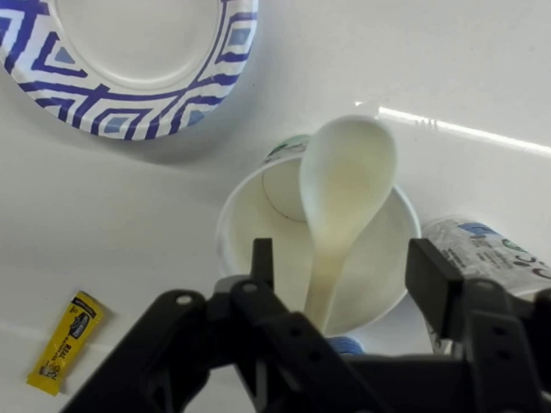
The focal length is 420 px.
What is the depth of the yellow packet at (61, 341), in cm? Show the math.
Actual span ~ 2.4 cm
Opposite edges: (52, 336), (78, 351)
Span in the image = sqrt((78 - 52)**2 + (351 - 336)**2) = 30 px
Depth = focal length * actual span / span in the image = 420 * 2.4 / 30 = 33.6 cm
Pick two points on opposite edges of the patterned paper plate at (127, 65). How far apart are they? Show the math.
Actual span ~ 12.9 cm
Opposite edges: (6, 69), (241, 69)
Span in the image = 241 - 6 = 235 px
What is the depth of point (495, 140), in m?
0.27
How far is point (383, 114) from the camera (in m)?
0.27
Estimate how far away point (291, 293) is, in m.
0.21
